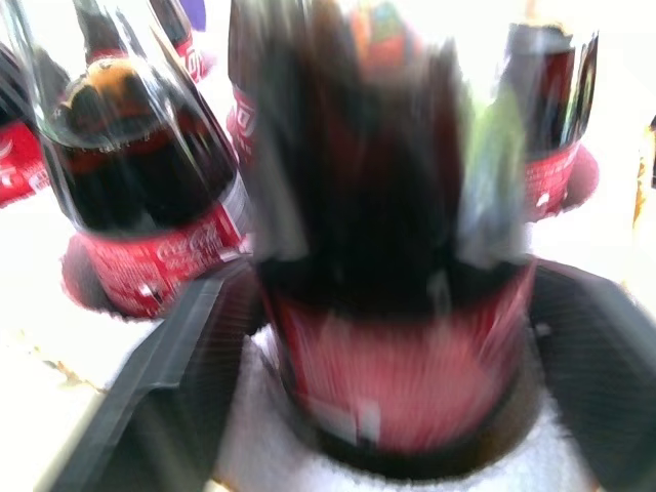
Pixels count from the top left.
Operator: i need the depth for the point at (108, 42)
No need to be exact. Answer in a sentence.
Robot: Seen from the camera, the point at (108, 42) lies at a depth of 9 centimetres.
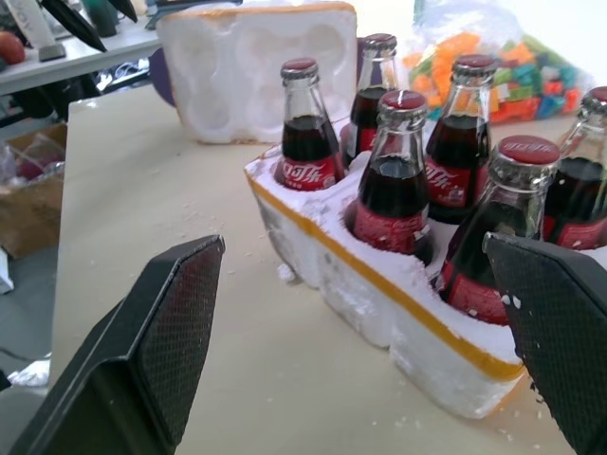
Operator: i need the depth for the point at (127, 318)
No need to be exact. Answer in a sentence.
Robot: Seen from the camera, the point at (127, 318) lies at a depth of 6 centimetres.
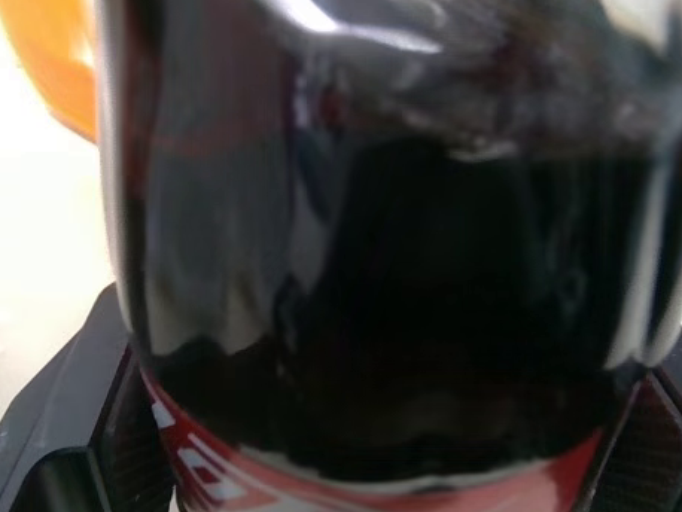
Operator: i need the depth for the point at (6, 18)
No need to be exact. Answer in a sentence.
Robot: Seen from the camera, the point at (6, 18) lies at a depth of 17 centimetres.
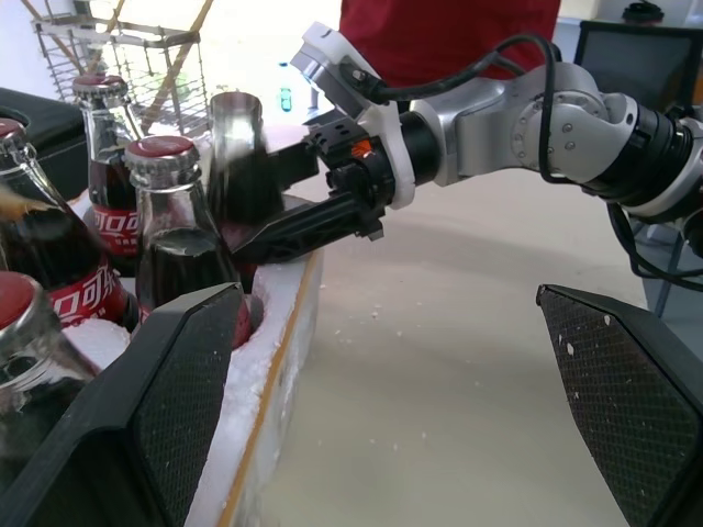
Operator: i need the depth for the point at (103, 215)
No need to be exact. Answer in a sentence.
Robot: Seen from the camera, the point at (103, 215) lies at a depth of 26 centimetres.
